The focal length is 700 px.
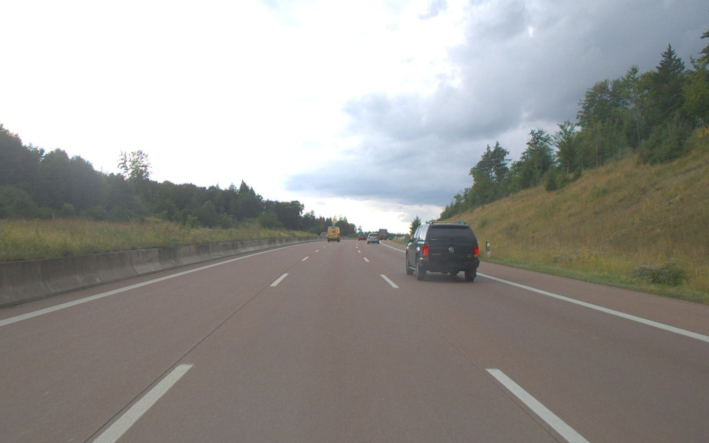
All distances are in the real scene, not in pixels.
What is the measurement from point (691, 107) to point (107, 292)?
43124 mm

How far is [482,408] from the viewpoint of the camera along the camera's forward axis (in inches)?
242

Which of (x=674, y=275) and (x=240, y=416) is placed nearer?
(x=240, y=416)

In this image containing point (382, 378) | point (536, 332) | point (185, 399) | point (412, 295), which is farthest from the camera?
point (412, 295)

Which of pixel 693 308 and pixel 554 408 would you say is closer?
pixel 554 408

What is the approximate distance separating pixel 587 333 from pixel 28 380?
26.1ft

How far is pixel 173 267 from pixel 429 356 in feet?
67.1

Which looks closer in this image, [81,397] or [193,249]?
[81,397]

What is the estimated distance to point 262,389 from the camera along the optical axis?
673 cm

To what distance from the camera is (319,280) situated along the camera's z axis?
21648mm

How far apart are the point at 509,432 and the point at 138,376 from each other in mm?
3881

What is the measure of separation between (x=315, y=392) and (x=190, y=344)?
127 inches

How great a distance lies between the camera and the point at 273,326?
36.9ft

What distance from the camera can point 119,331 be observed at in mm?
10470

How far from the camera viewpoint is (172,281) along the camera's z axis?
20.7m

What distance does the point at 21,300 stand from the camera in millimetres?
13959

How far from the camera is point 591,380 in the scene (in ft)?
24.3

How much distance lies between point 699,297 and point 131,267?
53.5 feet

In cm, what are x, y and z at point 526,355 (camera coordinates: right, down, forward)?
(215, 160, 883)

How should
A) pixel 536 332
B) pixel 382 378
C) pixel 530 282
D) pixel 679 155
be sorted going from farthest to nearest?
pixel 679 155 → pixel 530 282 → pixel 536 332 → pixel 382 378

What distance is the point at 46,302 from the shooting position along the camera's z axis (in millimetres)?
14361

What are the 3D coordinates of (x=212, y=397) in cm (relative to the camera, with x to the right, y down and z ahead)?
(-131, 154, 644)

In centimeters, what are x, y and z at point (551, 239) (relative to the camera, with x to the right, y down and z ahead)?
(1277, 114, 4585)
